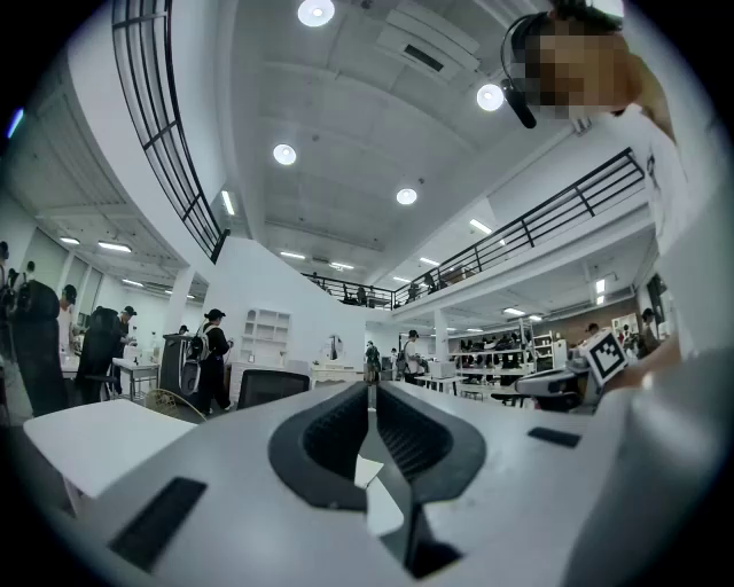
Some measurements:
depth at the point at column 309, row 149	385 centimeters.
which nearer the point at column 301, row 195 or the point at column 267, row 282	The point at column 267, row 282.
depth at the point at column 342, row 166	439 centimeters.
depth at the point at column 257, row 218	551 centimeters.
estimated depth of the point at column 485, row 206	491 centimeters.
